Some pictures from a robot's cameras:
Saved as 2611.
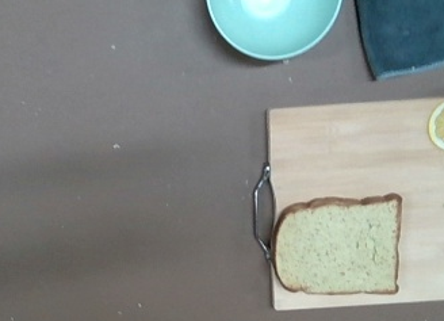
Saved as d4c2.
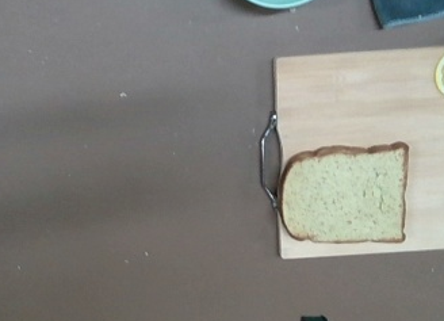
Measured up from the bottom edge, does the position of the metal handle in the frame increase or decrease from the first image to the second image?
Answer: increase
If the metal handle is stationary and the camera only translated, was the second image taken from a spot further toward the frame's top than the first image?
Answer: no
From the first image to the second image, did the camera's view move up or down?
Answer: down
